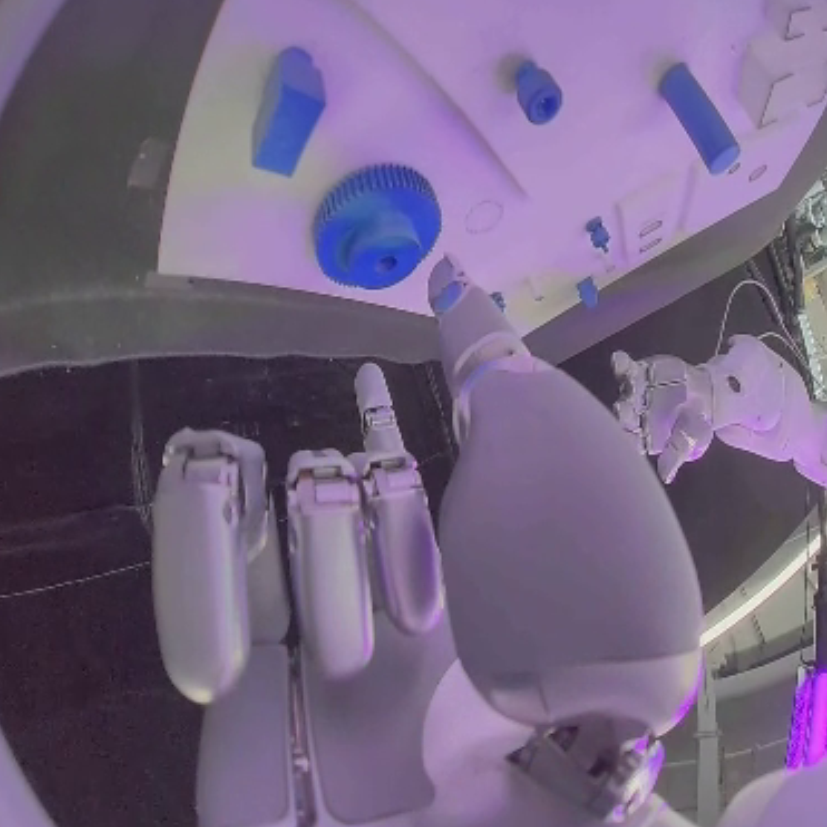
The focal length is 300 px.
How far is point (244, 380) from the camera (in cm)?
59.2
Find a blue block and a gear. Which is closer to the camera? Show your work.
Blue block: at (286, 108), depth ≈ 4.9 cm
Gear: at (375, 224), depth ≈ 10.9 cm
Compare the depths: 4.9 < 10.9
Closer to the camera: blue block
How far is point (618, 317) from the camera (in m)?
0.537
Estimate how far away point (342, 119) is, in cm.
7.9
